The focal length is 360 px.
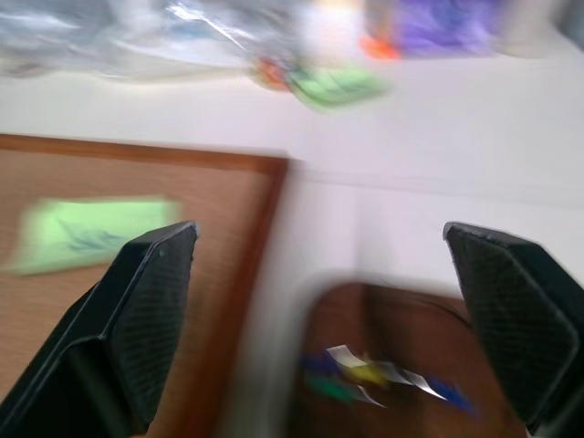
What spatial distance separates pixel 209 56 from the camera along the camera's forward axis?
38.3 cm

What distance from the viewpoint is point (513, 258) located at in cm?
7.1

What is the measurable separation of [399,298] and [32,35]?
1.682 ft

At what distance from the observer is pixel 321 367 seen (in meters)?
0.144

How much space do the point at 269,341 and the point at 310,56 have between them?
32.6cm

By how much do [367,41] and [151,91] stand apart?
0.790ft

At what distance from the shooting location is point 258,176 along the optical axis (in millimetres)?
239

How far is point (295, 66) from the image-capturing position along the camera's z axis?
36.8cm

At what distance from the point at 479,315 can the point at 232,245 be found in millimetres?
134

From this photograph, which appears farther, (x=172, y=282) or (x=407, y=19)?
(x=407, y=19)

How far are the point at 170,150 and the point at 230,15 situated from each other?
0.201m

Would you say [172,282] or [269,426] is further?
[269,426]

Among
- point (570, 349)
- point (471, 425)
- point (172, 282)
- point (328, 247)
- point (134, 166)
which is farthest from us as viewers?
point (134, 166)

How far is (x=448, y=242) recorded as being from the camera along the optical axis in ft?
0.334

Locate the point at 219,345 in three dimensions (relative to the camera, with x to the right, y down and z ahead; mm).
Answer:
(-30, 55, 153)

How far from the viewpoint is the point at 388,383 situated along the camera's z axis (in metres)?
0.137

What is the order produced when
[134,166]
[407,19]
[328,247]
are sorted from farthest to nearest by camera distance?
1. [407,19]
2. [134,166]
3. [328,247]

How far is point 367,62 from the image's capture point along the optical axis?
0.396m

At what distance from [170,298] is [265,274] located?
0.334ft

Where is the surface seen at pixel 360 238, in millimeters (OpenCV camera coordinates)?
(41, 12, 203)

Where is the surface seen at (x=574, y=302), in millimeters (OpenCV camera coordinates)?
(48, 14, 59)

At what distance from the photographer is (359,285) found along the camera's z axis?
17.1 cm

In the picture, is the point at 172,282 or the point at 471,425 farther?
the point at 471,425
